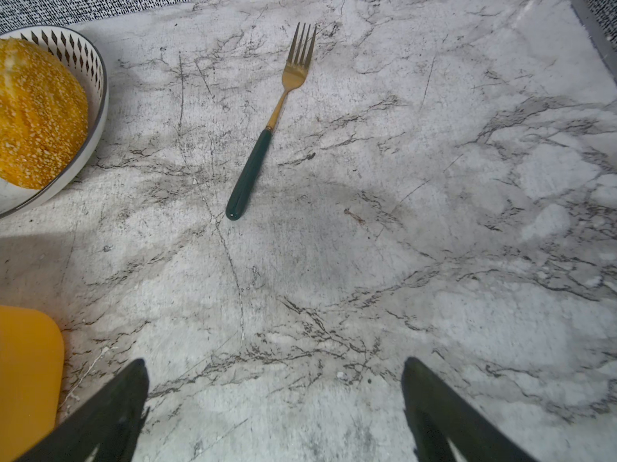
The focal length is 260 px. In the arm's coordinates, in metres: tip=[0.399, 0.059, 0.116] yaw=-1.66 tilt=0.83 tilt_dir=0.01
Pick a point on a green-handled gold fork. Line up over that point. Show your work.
Green-handled gold fork: at (299, 61)
Where the gripper would land: (293, 355)
Error right in the picture ~ 0.010 m
Error up in the picture ~ 0.256 m
Picture right, in the arm's axes = (cos(yaw), sin(yaw)) = (cos(-1.66), sin(-1.66)) = (-0.089, -0.996)
Picture up, in the arm's axes = (-sin(yaw), cos(yaw)) = (0.996, -0.089)
Move = error right * picture right + error up * picture up = 0.010 * (-0.089, -0.996) + 0.256 * (0.996, -0.089) = (0.254, -0.033) m
Goal = tip + move = (0.399, 0.059) + (0.254, -0.033) = (0.653, 0.026) m
Distance to move = sqrt(0.254**2 + (-0.033)**2) = 0.256 m
Lined up before moving (within 0.02 m)? 0.256 >= 0.02, so no
